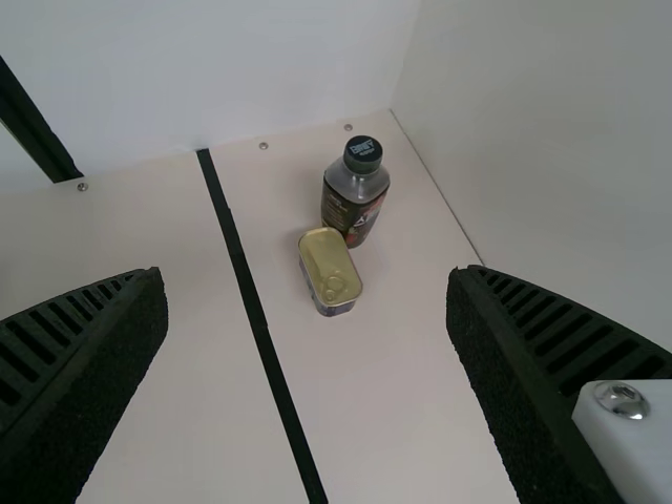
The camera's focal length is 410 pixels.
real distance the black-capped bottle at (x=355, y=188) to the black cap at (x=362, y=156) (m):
0.04
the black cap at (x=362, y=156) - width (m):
0.04
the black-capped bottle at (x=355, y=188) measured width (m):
0.07
